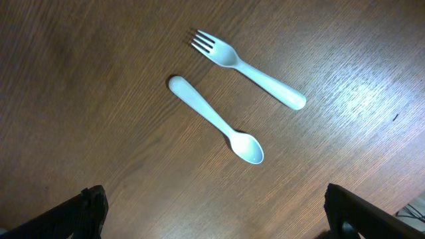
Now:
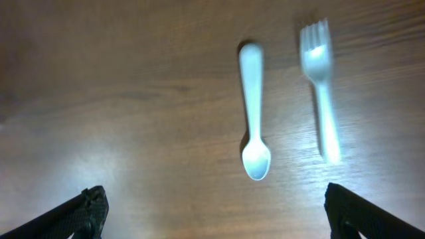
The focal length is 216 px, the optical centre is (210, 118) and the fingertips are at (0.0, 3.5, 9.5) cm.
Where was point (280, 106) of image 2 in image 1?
[228, 99]
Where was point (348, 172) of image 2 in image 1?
[322, 103]
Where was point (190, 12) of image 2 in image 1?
[120, 91]
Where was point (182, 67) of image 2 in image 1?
[145, 126]
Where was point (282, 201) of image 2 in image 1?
[298, 162]
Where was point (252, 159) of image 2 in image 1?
[244, 150]
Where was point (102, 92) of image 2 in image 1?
[112, 183]
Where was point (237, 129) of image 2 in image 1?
[216, 137]
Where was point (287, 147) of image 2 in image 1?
[261, 121]
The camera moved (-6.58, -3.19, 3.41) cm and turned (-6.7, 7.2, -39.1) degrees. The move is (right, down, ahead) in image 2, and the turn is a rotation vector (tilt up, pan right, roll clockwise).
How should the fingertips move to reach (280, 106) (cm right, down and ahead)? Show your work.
Match in image 1: (228, 99)
Lens distortion: small
Without the rotation = (228, 99) rotated by (6.7, -7.2, 39.1) degrees = (219, 82)
Disparity in x = 219 - 280 = -61 px
Pixels from centre = 219 - 210 = 9 px
Depth = (focal length * move right - pixels from centre * move ahead) / disparity = (216 * (-6.58) - 9 * 3.41) / (-61) = (-1421.28 - 30.69) / (-61) = -1451.97 / (-61) = 23.8 cm
Right of the camera = (x - centre x) * depth / focal length = (280 - 210) * 23.8 / 216 = 7.7 cm
Down from the camera = (y - centre y) * depth / focal length = (106 - 118) * 23.8 / 216 = -1.3 cm
Offset = (right, down, depth) - fingertips = (7.7, -1.3, 23.8) - (0.0, 3.5, 9.5) = (7.7, -4.8, 14.3) cm
Is that point where the fingertips would close? no
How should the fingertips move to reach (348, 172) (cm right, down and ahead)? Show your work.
Match in image 1: (322, 103)
Lens distortion: small
Without the rotation = (322, 103) rotated by (6.7, -7.2, 39.1) degrees = (284, 142)
Disparity in x = 284 - 348 = -64 px
Pixels from centre = 284 - 210 = 74 px
Depth = (focal length * move right - pixels from centre * move ahead) / disparity = (216 * (-6.58) - 74 * 3.41) / (-64) = (-1421.28 - 252.34) / (-64) = -1673.62 / (-64) = 26.2 cm
Right of the camera = (x - centre x) * depth / focal length = (348 - 210) * 26.2 / 216 = 16.7 cm
Down from the camera = (y - centre y) * depth / focal length = (172 - 118) * 26.2 / 216 = 6.5 cm
Offset = (right, down, depth) - fingertips = (16.7, 6.5, 26.2) - (0.0, 3.5, 9.5) = (16.7, 3.0, 16.7) cm
Is that point where the fingertips would close? no
